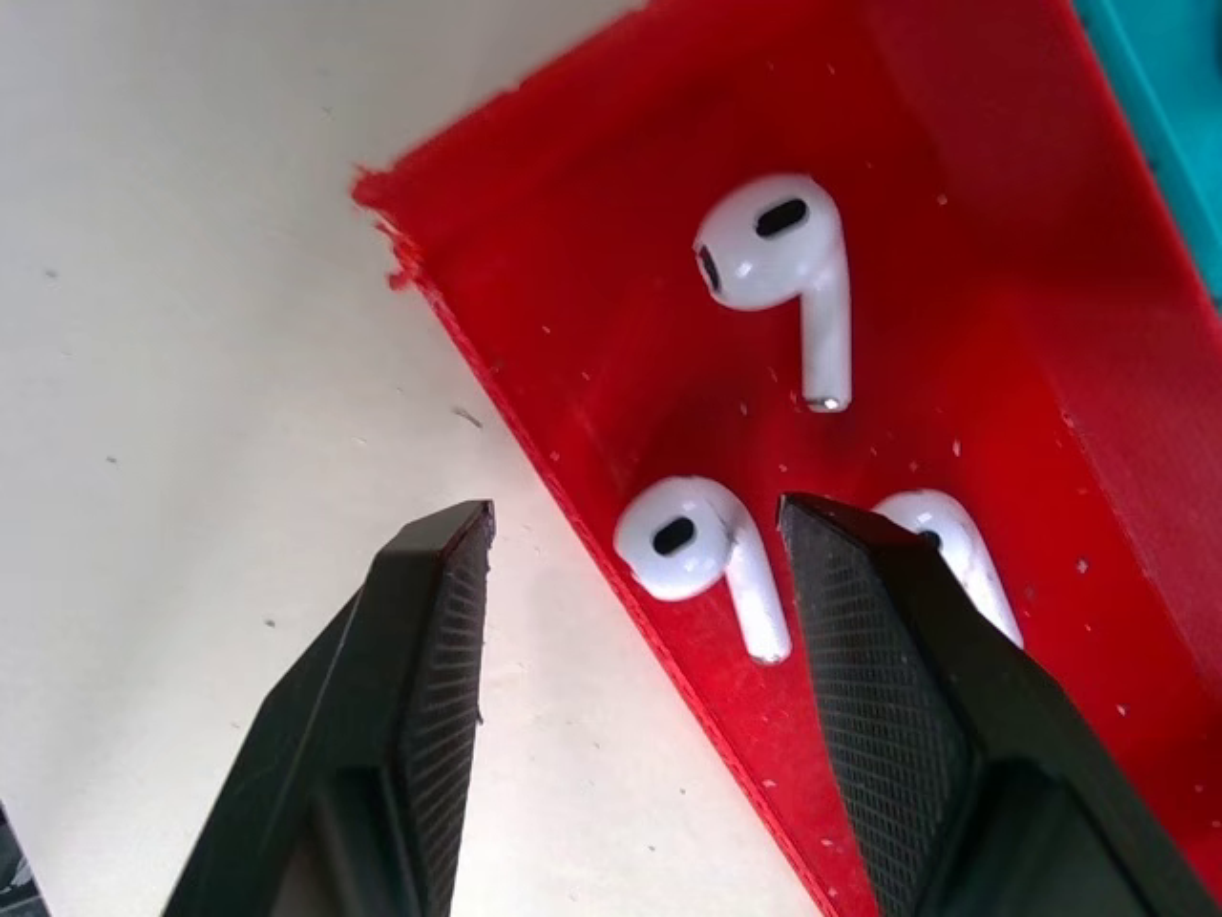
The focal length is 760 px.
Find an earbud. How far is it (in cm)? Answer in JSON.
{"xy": [770, 243], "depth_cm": 10.4}
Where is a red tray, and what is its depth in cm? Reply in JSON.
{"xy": [1037, 344], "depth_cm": 11.7}
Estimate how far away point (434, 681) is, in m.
0.070
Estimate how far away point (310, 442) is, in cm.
11.7
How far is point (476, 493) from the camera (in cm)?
11.7
